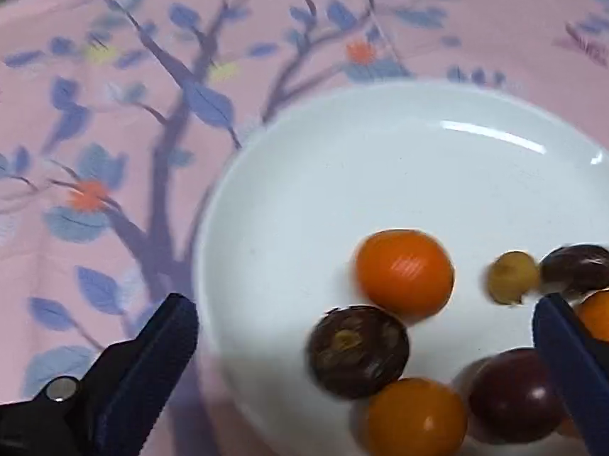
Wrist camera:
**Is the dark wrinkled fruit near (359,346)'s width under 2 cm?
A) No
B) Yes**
A

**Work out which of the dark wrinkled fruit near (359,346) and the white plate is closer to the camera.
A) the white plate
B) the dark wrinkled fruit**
B

